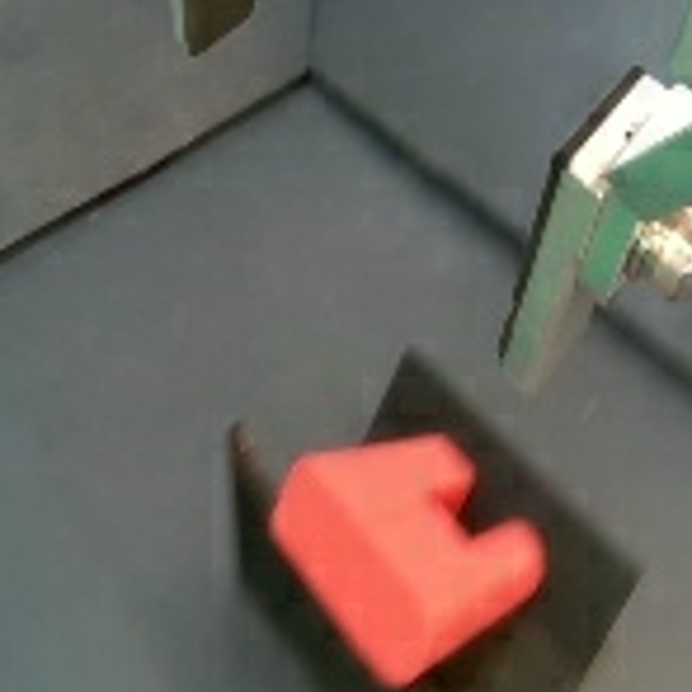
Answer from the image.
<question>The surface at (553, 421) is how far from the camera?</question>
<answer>Depth: 374 mm.</answer>
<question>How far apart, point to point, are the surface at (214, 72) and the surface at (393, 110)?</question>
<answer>About 120 mm, straight-line.</answer>
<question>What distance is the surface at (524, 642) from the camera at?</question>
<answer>I'd say 302 mm.</answer>
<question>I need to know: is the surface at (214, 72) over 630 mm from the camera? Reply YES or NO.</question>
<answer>NO</answer>
